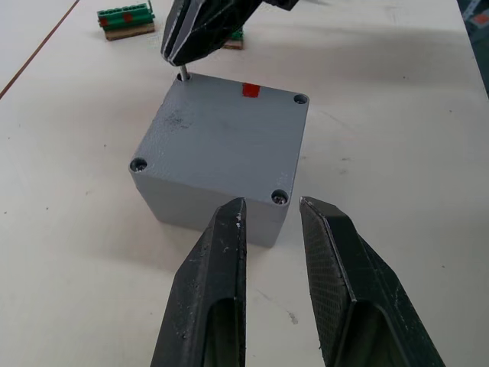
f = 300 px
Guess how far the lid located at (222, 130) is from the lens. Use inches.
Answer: 5.8in.
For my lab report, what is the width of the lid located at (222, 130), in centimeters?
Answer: 7.4cm.
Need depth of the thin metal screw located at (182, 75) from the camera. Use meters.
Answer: 0.164m.
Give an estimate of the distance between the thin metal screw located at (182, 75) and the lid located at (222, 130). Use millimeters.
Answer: 44mm.
